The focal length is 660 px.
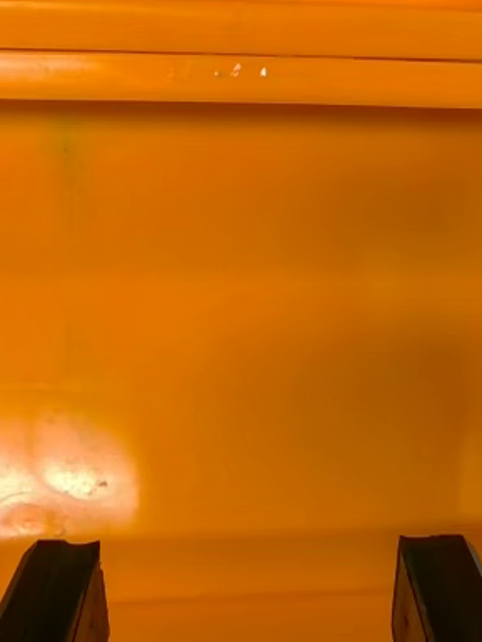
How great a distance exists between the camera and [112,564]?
0.361 metres

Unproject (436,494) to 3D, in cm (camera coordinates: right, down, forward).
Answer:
(10.4, 9.2, 35.8)

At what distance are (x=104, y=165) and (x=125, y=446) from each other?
0.139 m

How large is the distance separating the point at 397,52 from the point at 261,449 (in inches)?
8.09

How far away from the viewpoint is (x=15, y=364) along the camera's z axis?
0.312 meters

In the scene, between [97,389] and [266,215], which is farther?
[97,389]

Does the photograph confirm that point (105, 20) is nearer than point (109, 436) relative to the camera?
Yes

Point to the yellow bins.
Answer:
(276, 284)

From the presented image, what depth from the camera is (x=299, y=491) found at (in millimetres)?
350

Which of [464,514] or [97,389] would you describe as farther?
[464,514]

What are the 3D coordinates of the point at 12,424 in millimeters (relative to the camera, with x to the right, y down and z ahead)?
(-110, 49, 324)

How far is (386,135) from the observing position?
27.9cm

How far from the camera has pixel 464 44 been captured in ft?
0.677

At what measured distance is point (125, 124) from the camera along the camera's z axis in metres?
0.270

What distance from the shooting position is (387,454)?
345 mm

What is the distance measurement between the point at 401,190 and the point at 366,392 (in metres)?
0.102

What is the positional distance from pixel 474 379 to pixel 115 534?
0.657ft

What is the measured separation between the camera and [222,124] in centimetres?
27.3
